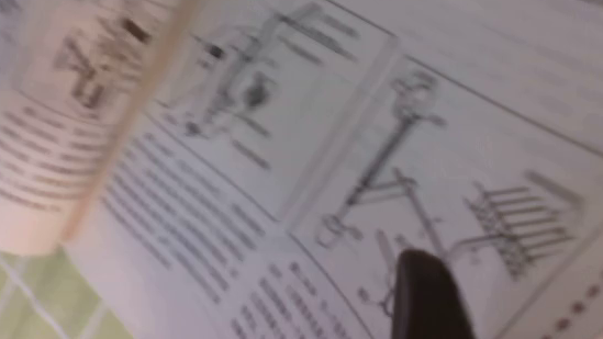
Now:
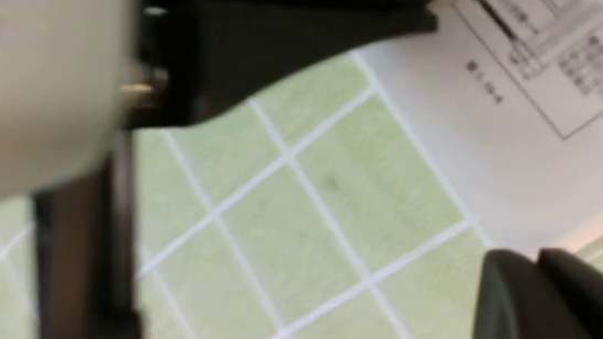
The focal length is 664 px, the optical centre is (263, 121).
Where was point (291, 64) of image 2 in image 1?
out of view
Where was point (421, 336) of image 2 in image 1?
out of view
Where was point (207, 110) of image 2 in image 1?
moved
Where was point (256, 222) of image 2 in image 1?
out of view
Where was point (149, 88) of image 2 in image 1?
out of view
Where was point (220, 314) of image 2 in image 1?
out of view
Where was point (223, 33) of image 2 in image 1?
out of view
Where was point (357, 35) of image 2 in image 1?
out of view
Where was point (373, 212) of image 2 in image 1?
out of view
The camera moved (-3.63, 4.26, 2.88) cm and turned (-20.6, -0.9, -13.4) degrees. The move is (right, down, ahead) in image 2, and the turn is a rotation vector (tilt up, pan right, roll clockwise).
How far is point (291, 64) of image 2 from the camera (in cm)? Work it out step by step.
Match in image 1: out of view, so can't triangulate
Estimated depth ≈ 14.5 cm
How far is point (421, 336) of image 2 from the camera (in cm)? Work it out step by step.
Match in image 1: out of view, so can't triangulate
Estimated depth ≈ 21.1 cm
